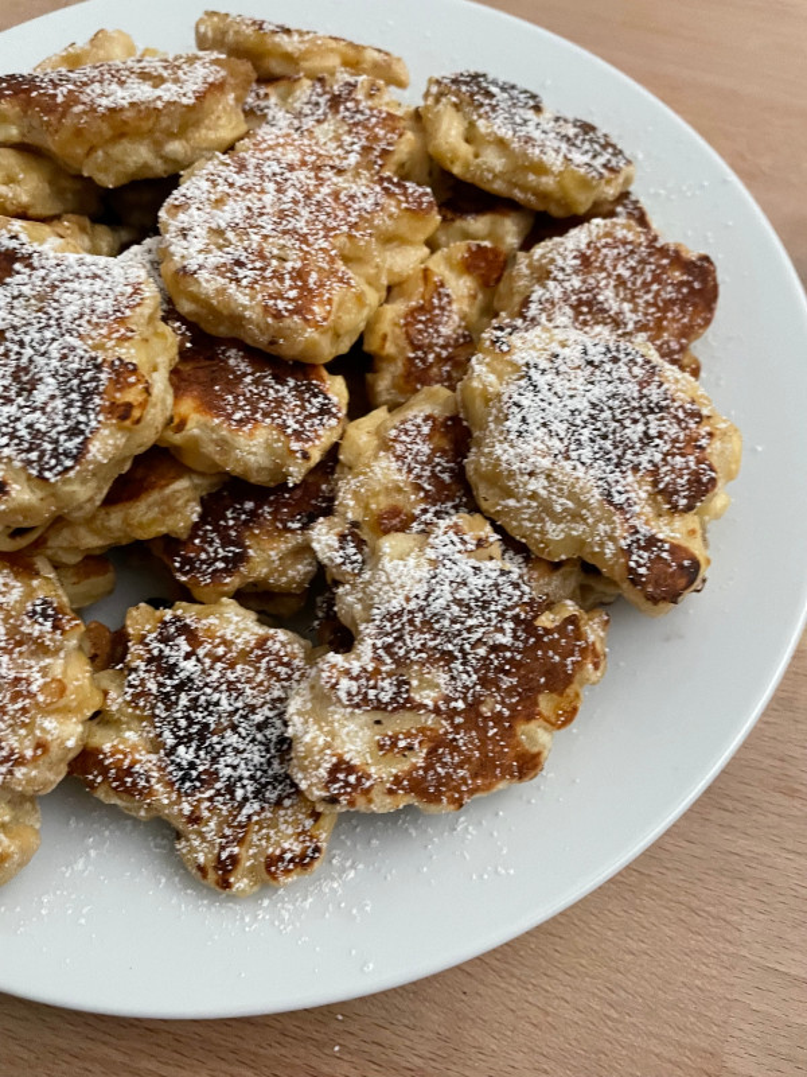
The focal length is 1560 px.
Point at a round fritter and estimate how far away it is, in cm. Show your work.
Position in the image: (439, 677)
Edge pixels: (307, 793), (533, 597)
Span in pixels = sqrt((533 - 307)^2 + (793 - 597)^2) = 299 px
Actual span ≈ 6.7 cm
Distance = focal length * actual span / span in pixels = 1560 * 6.7 / 299 = 35.0 cm
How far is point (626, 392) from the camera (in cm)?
36.8
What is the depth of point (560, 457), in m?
0.359
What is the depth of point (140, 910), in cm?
35.0
